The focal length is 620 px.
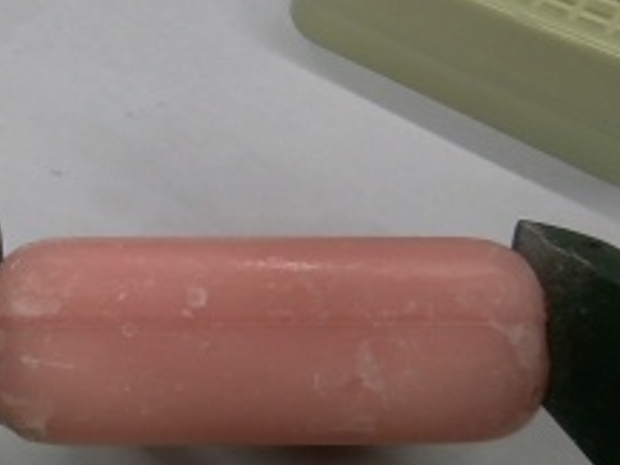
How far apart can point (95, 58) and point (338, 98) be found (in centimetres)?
7.4

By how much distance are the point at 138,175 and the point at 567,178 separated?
11.0 centimetres

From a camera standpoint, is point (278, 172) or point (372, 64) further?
point (372, 64)

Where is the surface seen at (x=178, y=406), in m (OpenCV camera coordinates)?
(-0.017, 0.022, 0.077)

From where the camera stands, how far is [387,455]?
0.424ft

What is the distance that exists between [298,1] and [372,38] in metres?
0.027

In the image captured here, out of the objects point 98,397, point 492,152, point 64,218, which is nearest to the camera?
point 98,397

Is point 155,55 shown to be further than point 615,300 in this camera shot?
Yes

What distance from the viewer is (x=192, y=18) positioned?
0.194m

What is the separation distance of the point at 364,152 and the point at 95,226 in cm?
7.3

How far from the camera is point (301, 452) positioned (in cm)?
12.7

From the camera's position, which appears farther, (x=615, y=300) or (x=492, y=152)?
(x=492, y=152)

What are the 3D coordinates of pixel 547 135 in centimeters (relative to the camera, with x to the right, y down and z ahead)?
(5.9, -2.5, 17.1)

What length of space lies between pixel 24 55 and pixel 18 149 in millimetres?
38

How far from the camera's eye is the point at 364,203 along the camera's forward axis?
0.531 ft

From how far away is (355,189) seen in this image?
0.537 feet

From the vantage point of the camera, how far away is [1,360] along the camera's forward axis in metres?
0.075

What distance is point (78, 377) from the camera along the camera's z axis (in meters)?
0.075

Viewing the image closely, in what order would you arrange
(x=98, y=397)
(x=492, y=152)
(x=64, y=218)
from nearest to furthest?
1. (x=98, y=397)
2. (x=64, y=218)
3. (x=492, y=152)

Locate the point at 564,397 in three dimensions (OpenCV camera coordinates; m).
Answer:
(0.033, 0.022, 0.089)

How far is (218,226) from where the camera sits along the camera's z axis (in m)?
0.154

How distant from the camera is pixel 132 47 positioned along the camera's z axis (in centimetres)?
18.5
